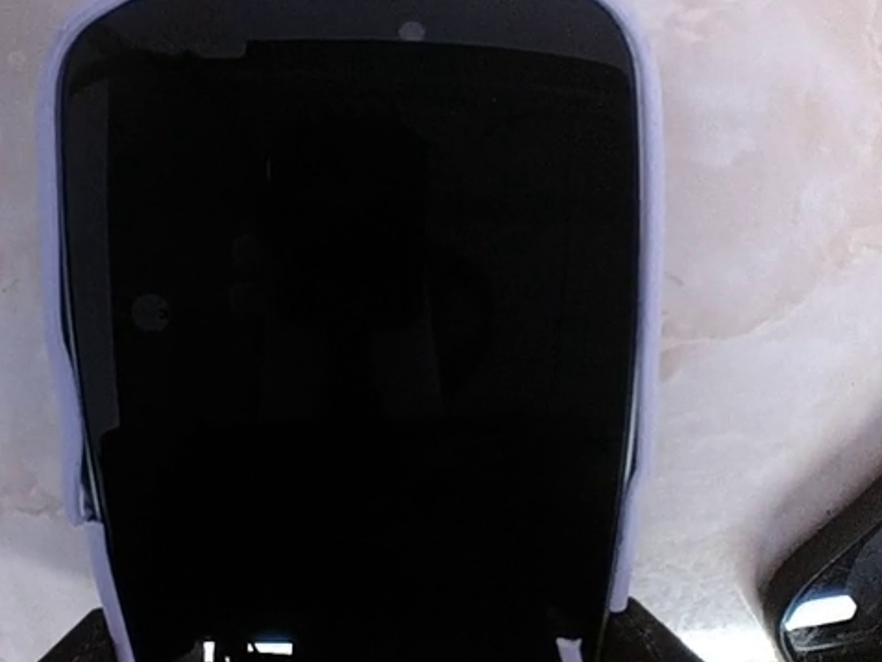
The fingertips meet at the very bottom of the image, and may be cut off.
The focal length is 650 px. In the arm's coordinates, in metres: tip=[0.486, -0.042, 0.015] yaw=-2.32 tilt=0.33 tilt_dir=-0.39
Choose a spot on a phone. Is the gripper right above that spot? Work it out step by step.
Phone: at (354, 208)
Where the gripper would land: (361, 642)
Gap right in the picture ≈ 0.000 m
Gap up in the picture ≈ 0.066 m
Picture right, in the arm's axes = (cos(yaw), sin(yaw)) = (cos(-2.32), sin(-2.32)) = (-0.681, -0.732)
Picture up, in the arm's axes = (-sin(yaw), cos(yaw)) = (0.732, -0.681)
Move = gap right × picture right + gap up × picture up = 0.000 × (-0.681, -0.732) + 0.066 × (0.732, -0.681) = (0.048, -0.045) m
Goal = tip + move = (0.486, -0.042) + (0.048, -0.045) = (0.534, -0.087) m
Distance to move = √(0.048² + (-0.045)²) = 0.066 m
Lined up (within 0.02 m)? 0.066 ≥ 0.02, so no
